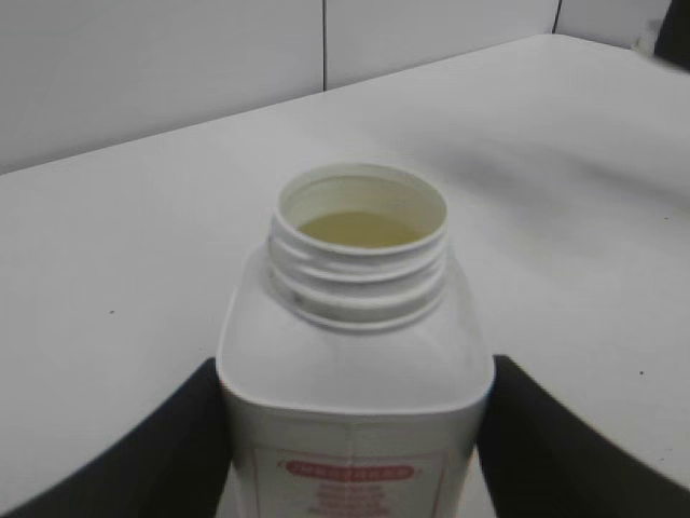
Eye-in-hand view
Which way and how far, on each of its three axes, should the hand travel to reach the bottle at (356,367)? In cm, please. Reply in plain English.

That's 0 cm to the left, 2 cm up and 2 cm back.

